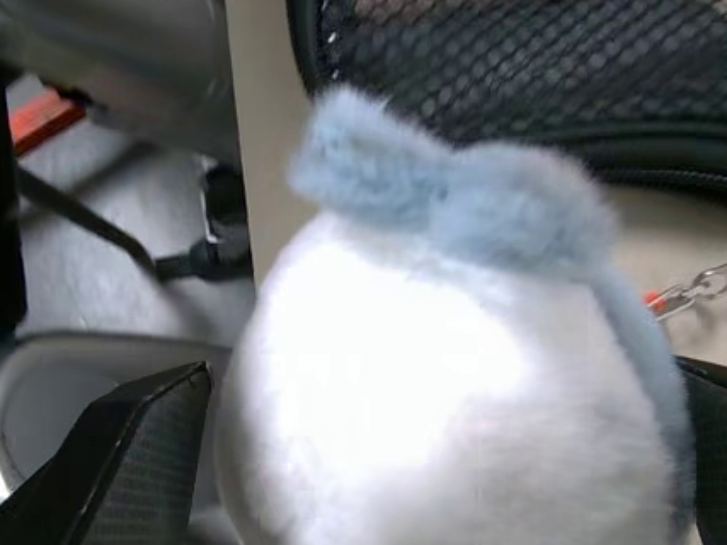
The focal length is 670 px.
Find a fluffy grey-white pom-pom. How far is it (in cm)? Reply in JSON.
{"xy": [457, 464], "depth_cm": 7.8}
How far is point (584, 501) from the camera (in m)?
0.078
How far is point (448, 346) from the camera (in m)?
0.079
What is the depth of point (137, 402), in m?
0.081
